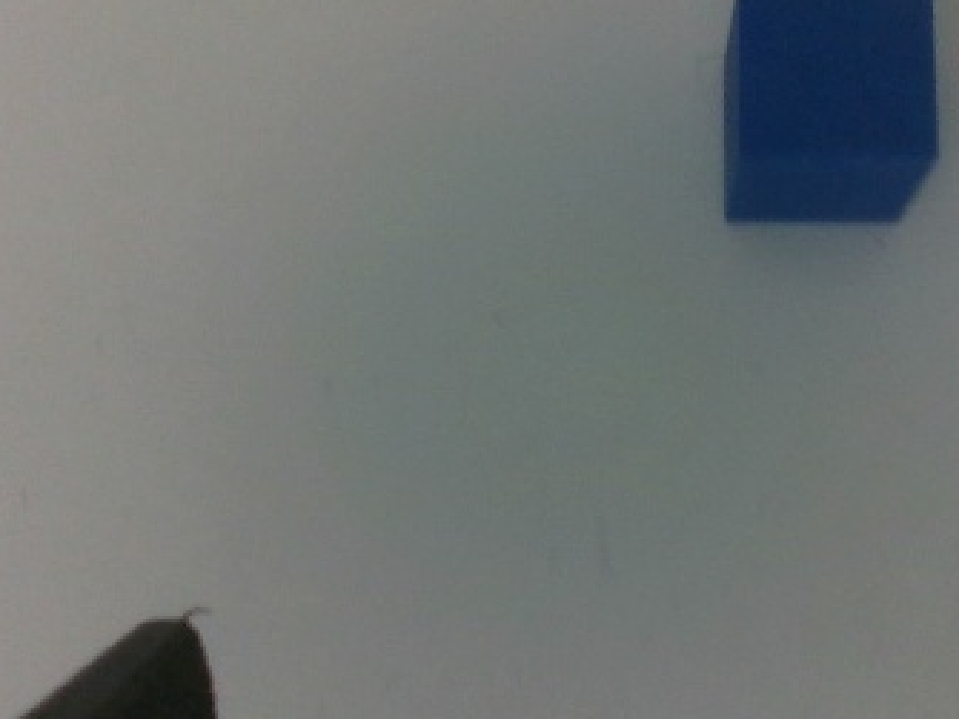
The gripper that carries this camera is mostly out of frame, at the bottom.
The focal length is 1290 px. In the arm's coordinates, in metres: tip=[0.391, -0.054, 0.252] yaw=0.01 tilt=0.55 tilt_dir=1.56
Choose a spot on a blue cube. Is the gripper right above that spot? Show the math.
Blue cube: at (834, 90)
Spot straight below the gripper: (589, 645)
Error right in the picture ~ 0.065 m
Error up in the picture ~ 0.133 m
Picture right, in the arm's axes = (cos(yaw), sin(yaw)) = (cos(0.01), sin(0.01)) = (1.000, 0.010)
Picture up, in the arm's axes = (-sin(yaw), cos(yaw)) = (-0.010, 1.000)
Move = error right * picture right + error up * picture up = 0.065 * (1.000, 0.010) + 0.133 * (-0.010, 1.000) = (0.064, 0.134) m
Goal = tip + move = (0.391, -0.054) + (0.064, 0.134) = (0.455, 0.080) m
Distance to move = sqrt(0.064**2 + 0.134**2) = 0.148 m
Lined up (within 0.02 m)? 0.148 >= 0.02, so no
